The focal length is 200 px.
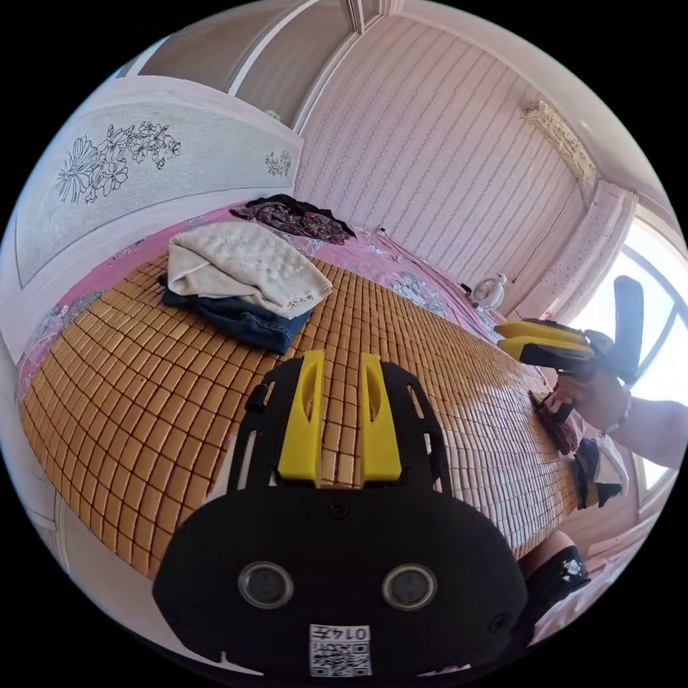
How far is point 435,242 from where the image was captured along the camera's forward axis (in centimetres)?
166.8

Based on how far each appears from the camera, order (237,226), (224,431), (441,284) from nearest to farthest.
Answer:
(224,431)
(237,226)
(441,284)

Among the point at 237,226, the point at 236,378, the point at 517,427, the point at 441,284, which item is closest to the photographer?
the point at 236,378

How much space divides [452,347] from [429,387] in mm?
296

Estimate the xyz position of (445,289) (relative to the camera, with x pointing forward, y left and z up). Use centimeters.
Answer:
(123.0, -65.8, 41.1)

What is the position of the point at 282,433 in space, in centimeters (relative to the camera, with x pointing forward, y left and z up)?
(7.1, 2.5, -3.2)

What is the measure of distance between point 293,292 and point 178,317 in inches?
9.40

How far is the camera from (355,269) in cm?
79.3

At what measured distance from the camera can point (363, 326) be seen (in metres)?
0.514

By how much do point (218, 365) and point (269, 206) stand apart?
956 millimetres

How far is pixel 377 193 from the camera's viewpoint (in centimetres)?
143.3

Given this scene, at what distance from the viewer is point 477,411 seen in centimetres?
47.0

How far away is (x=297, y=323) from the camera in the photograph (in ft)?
1.223

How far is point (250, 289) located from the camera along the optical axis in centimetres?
32.9

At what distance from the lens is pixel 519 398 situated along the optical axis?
657 millimetres

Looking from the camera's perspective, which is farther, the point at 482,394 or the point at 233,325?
the point at 482,394

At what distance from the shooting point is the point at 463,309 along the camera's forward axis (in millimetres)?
1104

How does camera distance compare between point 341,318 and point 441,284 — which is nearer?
point 341,318

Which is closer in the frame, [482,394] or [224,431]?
[224,431]

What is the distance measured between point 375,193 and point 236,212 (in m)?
1.249

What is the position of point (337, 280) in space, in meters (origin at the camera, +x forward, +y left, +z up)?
(0.651, 0.034, 0.233)

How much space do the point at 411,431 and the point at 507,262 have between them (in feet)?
8.138
